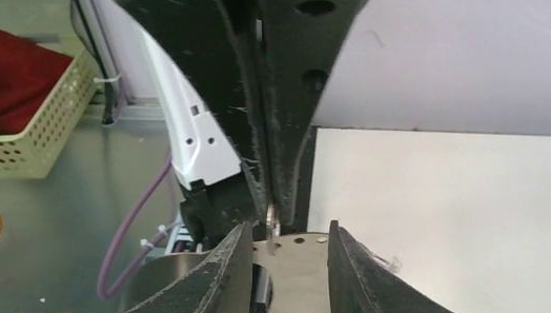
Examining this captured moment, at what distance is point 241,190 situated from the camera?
1.368 ft

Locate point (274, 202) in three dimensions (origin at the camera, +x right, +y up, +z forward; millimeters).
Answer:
(0, -18, 175)

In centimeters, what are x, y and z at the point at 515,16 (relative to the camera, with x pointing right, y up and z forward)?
(32.4, 18.8, 60.6)

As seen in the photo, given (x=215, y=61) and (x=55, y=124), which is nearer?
(x=215, y=61)

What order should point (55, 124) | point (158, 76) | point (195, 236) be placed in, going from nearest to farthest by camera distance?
1. point (158, 76)
2. point (195, 236)
3. point (55, 124)

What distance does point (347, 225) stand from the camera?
0.555 metres

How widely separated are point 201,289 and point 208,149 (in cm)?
30.9

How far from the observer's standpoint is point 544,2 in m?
0.588

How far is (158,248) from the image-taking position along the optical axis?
0.544 metres

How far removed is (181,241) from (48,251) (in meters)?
0.160

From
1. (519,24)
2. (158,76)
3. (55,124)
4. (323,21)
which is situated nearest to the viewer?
(323,21)

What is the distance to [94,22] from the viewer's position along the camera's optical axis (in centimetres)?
69.7

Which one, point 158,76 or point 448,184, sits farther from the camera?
point 448,184

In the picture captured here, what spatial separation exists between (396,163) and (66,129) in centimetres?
49.9

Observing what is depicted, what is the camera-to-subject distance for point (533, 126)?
71.1 cm

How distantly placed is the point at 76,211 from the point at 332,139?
14.45 inches

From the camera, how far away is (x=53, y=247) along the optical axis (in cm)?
55.4

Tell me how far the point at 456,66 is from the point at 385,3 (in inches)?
5.78

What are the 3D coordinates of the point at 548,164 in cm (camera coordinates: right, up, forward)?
(37.6, -1.1, 60.6)

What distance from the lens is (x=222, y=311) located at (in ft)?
0.278

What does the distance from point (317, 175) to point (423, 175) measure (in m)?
0.144

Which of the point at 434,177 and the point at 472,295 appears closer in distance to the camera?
the point at 472,295

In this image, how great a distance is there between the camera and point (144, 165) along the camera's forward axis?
656mm
